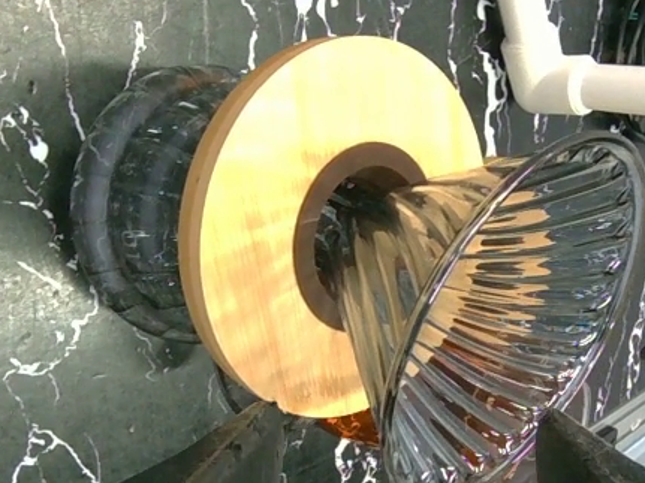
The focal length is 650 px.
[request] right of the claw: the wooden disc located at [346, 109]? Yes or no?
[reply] No.
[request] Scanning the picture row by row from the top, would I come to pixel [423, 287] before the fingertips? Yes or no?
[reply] Yes.
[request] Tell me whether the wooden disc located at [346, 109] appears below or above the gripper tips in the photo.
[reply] Above.
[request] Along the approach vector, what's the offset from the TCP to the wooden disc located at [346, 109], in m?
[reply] Around 0.086m.
